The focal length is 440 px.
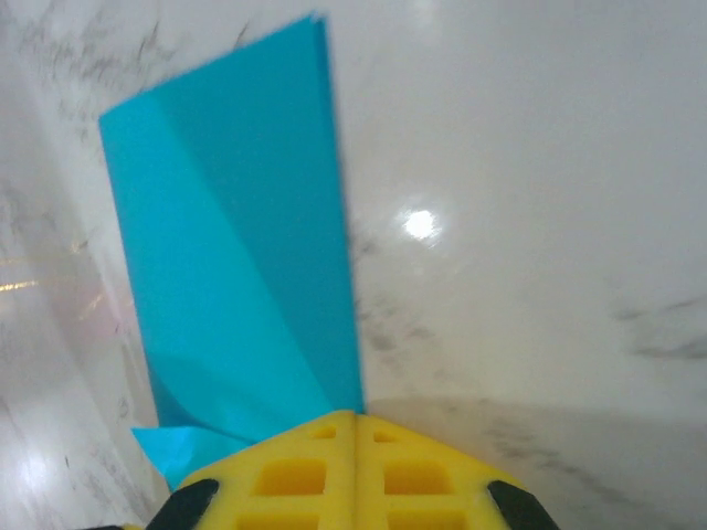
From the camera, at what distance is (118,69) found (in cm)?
13.7

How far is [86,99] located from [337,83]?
4.80 inches

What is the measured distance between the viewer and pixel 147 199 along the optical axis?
0.137m

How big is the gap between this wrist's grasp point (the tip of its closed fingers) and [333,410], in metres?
0.008

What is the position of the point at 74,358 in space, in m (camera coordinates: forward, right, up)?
(0.214, -0.139, -0.045)

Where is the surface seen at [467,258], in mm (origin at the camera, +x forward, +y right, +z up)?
(72, 19, 2)

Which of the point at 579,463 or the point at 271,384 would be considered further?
the point at 271,384

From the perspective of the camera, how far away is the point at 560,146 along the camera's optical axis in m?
0.061

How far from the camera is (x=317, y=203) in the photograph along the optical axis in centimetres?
9.1

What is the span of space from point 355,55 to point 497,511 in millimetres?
77

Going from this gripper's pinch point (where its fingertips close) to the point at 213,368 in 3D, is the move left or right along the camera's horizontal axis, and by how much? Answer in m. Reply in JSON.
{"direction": "left", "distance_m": 0.042}

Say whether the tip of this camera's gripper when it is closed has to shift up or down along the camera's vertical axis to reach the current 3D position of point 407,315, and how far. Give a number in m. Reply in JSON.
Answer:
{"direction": "up", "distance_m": 0.027}

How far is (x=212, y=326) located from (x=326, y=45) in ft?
0.265

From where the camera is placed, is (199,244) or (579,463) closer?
(579,463)

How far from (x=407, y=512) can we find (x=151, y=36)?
13.4cm

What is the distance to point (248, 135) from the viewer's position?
0.333 feet

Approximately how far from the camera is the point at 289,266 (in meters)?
0.100

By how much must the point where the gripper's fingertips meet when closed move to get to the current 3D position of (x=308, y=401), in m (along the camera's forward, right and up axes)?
(0.010, -0.011, 0.005)

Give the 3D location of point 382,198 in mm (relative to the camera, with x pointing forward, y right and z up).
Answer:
(81, 5, 13)

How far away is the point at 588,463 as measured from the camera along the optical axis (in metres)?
0.065

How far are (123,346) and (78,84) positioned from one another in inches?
3.94

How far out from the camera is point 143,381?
0.543ft

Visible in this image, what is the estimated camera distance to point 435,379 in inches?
3.16

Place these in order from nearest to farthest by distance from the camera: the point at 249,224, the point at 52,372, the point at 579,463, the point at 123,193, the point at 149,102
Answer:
the point at 579,463
the point at 249,224
the point at 149,102
the point at 123,193
the point at 52,372

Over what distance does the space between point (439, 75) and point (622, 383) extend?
54 millimetres

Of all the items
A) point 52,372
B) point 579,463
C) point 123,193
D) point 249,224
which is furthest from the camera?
point 52,372
